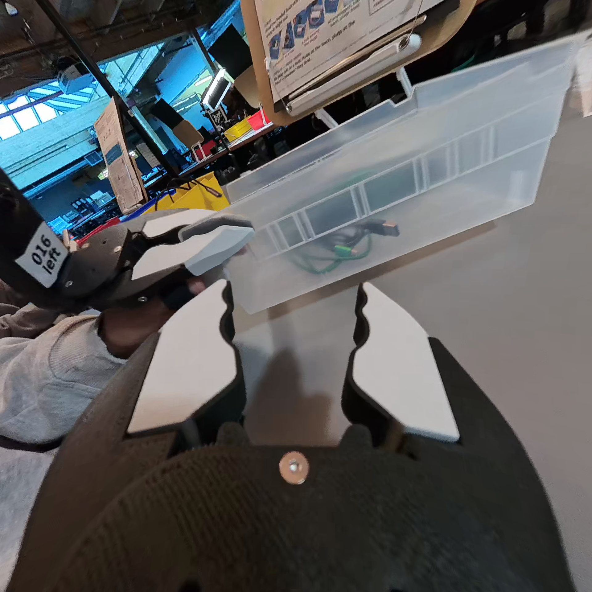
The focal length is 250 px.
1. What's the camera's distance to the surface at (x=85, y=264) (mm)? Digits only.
191
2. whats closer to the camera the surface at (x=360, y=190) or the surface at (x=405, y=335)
surface at (x=405, y=335)
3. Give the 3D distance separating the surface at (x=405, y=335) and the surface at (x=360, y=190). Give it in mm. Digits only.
129
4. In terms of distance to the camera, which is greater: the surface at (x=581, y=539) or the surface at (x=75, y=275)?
surface at (x=75, y=275)
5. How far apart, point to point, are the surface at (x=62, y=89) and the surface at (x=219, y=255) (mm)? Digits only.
7324
